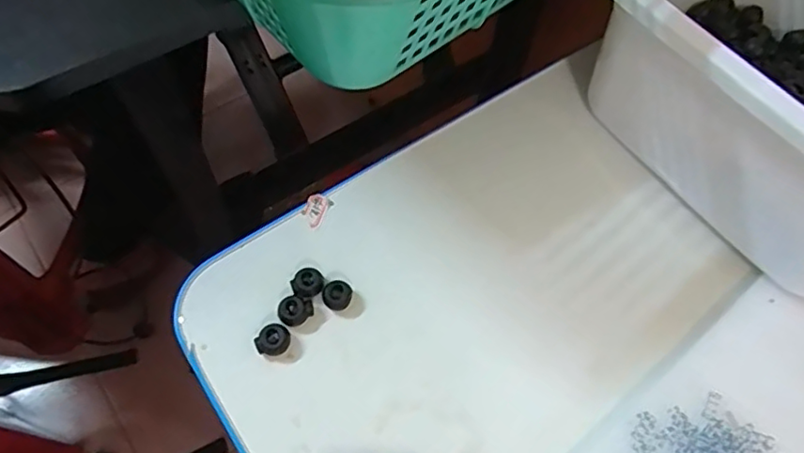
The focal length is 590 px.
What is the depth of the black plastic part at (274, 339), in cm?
33.7
